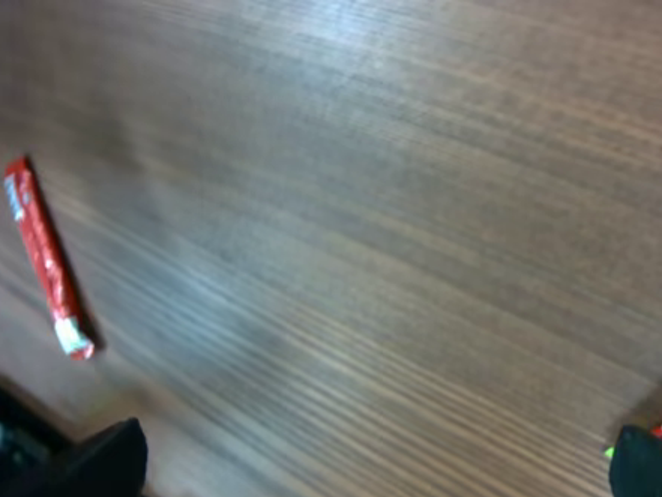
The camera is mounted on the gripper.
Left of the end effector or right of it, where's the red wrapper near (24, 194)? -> Left
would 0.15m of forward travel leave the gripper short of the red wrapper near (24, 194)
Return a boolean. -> True
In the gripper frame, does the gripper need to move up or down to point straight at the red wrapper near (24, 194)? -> Down
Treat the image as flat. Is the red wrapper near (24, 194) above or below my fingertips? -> Above
